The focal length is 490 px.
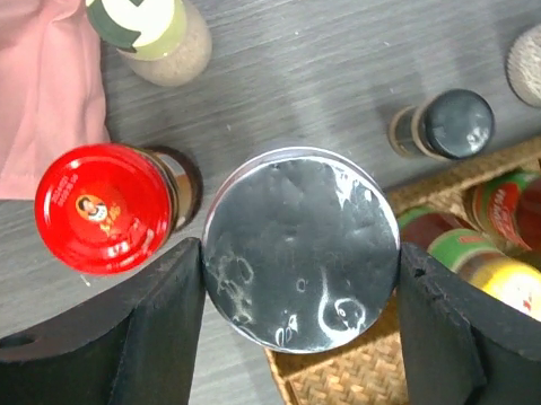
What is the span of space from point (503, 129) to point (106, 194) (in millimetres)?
298

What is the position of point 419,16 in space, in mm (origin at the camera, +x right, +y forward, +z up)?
(115, 364, 144)

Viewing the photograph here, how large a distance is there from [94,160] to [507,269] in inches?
7.63

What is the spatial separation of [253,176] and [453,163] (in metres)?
0.289

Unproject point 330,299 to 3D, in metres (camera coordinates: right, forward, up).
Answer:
(0.016, 0.132, -0.026)

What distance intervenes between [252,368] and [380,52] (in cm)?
26.8

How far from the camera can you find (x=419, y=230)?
0.275m

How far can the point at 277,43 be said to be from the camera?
367 millimetres

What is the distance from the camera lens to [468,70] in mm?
367

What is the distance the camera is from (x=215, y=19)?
366 millimetres

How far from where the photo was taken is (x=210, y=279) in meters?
0.134

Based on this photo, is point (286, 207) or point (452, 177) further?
point (452, 177)

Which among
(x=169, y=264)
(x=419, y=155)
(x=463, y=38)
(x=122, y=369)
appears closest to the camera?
(x=122, y=369)

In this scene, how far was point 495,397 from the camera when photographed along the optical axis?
63 millimetres

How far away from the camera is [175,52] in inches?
11.82

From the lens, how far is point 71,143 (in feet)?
1.131

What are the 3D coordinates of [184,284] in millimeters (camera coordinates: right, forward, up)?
(-20, 117, -19)

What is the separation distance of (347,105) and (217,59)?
0.105m

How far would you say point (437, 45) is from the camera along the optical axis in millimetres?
366

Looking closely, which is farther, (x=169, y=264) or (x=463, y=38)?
(x=463, y=38)

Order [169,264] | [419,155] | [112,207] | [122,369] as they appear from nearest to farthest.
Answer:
1. [122,369]
2. [169,264]
3. [112,207]
4. [419,155]

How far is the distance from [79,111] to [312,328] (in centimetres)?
26.6

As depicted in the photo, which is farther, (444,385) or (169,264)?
(169,264)
